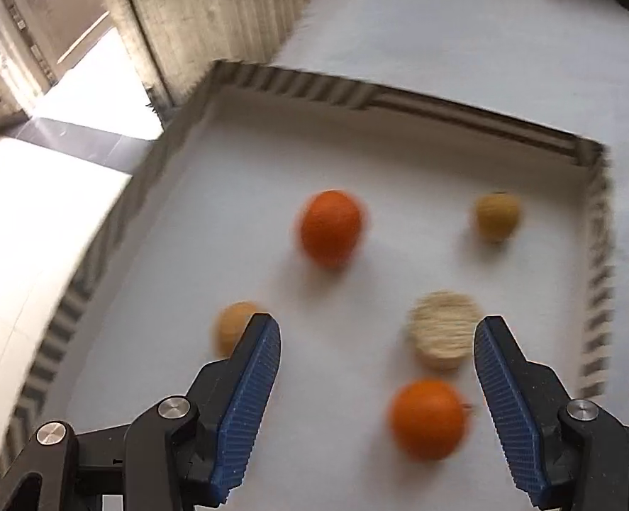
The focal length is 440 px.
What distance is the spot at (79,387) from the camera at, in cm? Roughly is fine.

Roughly 19 cm.

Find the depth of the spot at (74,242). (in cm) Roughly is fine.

Roughly 121 cm.

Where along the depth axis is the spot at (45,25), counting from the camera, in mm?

1395 mm.

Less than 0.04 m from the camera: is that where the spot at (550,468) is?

no

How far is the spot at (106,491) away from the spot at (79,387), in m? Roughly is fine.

They're about 0.14 m apart.

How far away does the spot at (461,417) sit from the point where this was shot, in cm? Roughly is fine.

Depth: 14 cm.

